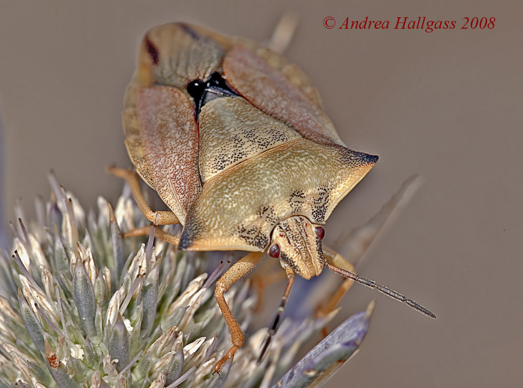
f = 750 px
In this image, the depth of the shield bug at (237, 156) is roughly 0.026 metres.
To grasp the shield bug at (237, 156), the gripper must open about 0.008 metres.
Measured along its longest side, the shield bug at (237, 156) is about 0.014 metres.
